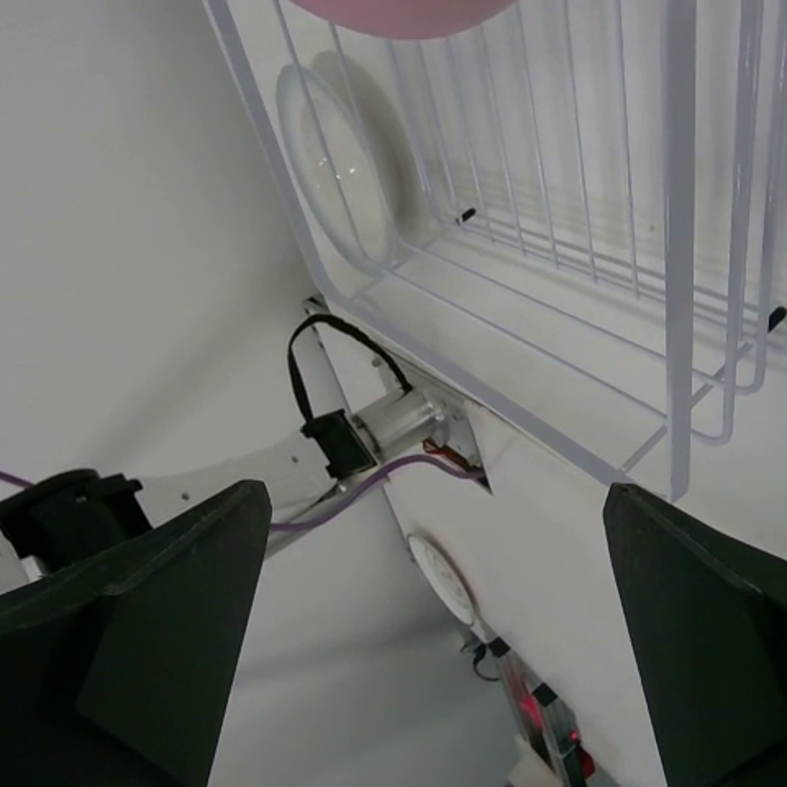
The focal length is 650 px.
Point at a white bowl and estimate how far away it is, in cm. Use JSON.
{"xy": [356, 236], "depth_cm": 61.5}
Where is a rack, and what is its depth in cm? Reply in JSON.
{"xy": [612, 212], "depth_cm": 34.4}
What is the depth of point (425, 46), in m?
0.402
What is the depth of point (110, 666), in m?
0.079
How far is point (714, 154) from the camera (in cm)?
27.6
